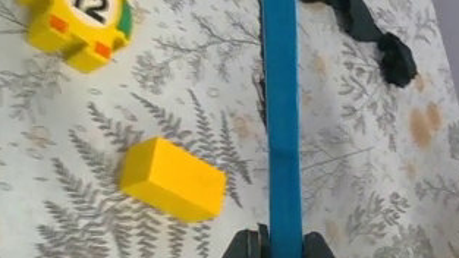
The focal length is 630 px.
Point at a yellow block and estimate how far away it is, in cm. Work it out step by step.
Pixel: (172, 181)
Edge pixels: (126, 156), (221, 203)
Size in pixels = sqrt((221 - 126)**2 + (203 - 156)**2) = 106 px
True size ~ 5.5 cm
Distance = focal length * true size / size in pixels = 630 * 5.5 / 106 = 32.7 cm
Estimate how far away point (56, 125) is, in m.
0.302
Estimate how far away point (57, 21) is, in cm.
29.5
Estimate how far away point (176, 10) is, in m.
0.385
